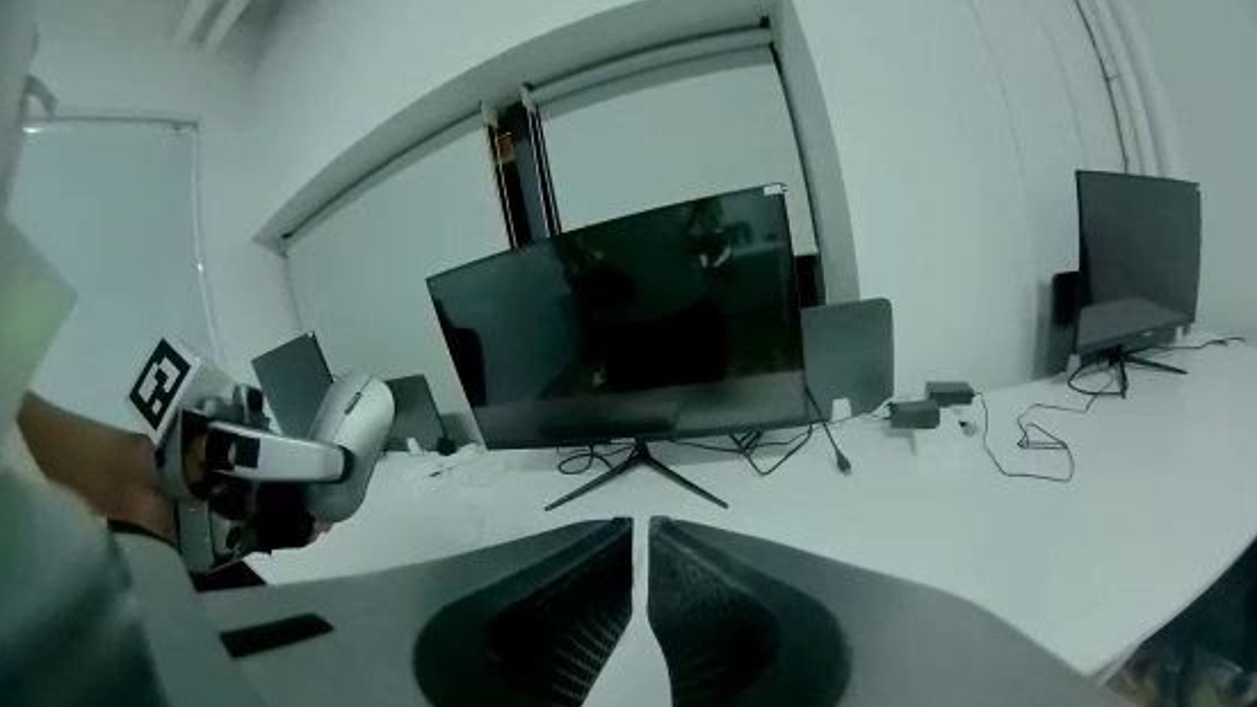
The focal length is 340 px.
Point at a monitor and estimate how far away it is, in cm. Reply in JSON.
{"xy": [646, 327], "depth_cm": 51.1}
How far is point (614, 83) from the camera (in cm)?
80.6
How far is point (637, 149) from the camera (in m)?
0.847
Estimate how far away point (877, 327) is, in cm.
59.6
